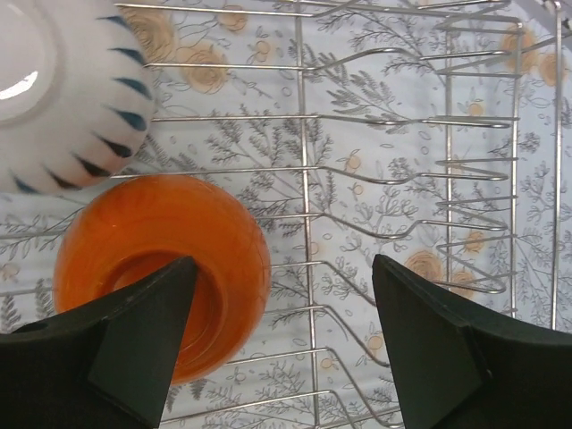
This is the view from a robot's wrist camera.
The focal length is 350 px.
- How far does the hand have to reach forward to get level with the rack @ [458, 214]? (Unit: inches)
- 4.1 in.
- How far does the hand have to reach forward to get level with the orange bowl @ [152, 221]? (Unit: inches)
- 0.6 in.
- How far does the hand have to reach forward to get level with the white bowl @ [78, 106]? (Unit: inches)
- 1.9 in.
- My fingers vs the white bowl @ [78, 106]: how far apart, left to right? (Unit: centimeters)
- 8.6 cm to the left.
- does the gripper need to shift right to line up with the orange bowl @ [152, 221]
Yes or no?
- No.
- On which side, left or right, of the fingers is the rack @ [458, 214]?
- Right.
